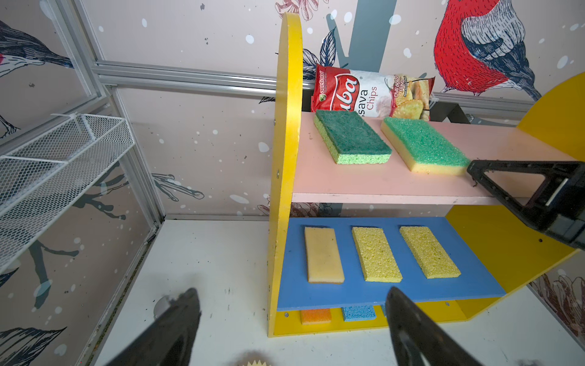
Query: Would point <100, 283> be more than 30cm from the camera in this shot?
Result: yes
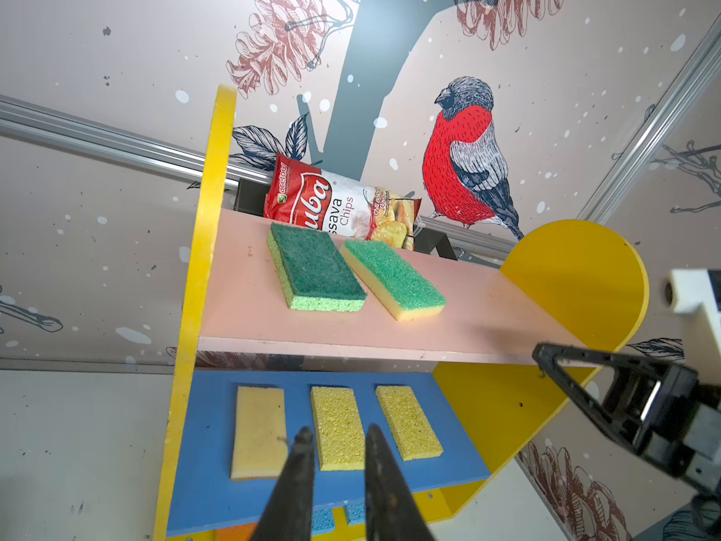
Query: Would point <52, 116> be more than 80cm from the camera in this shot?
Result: no
